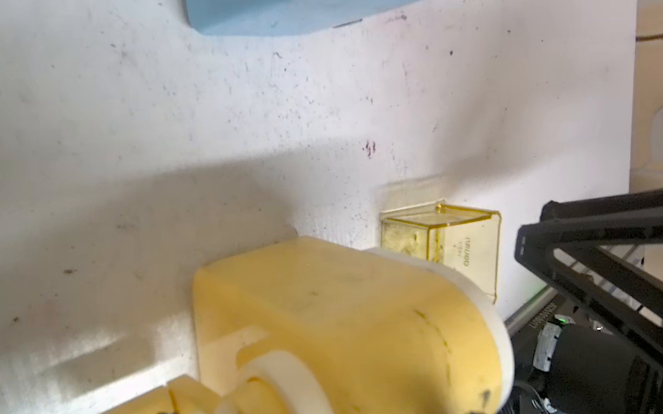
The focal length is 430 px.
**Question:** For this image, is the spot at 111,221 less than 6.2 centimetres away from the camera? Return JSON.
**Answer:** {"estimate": false}

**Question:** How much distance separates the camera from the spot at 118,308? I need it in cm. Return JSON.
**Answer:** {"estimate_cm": 12.9}

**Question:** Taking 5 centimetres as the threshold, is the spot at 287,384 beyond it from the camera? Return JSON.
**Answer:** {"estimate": true}

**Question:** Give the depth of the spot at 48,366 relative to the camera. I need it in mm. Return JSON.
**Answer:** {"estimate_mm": 118}

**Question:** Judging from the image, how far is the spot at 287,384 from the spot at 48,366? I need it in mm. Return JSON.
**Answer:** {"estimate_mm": 75}

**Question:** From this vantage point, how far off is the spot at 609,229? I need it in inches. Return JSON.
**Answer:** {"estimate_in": 7.0}

